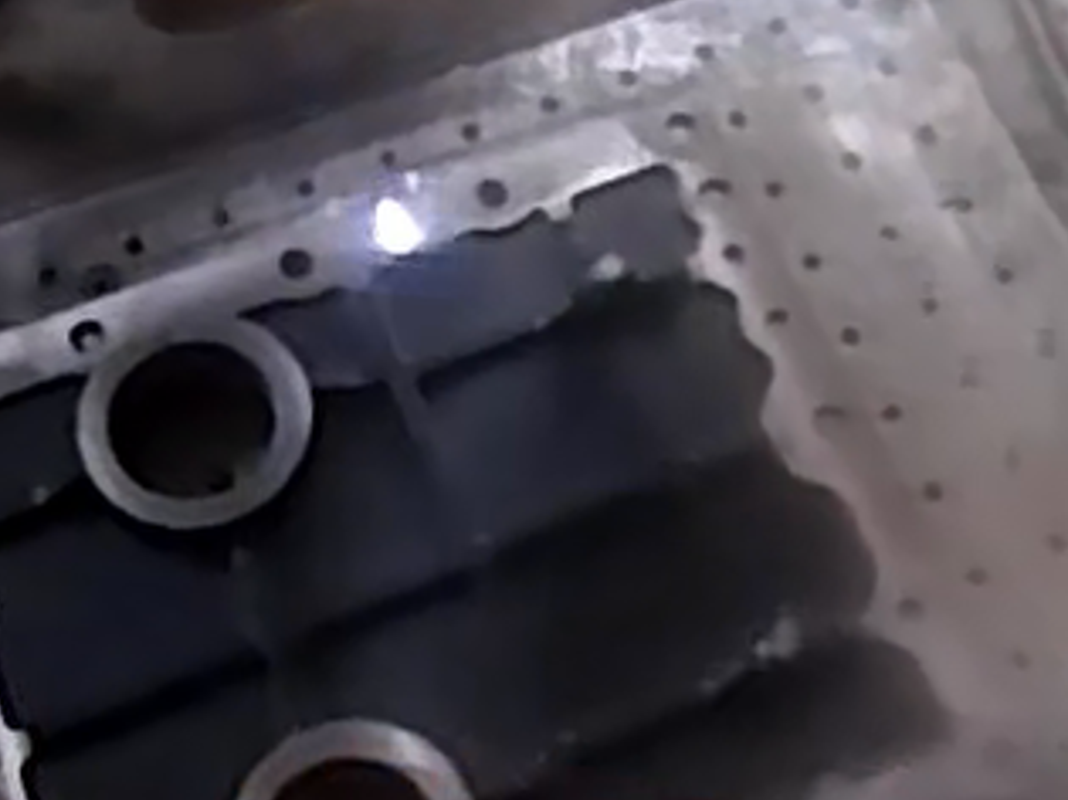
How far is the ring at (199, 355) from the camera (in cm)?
55.9
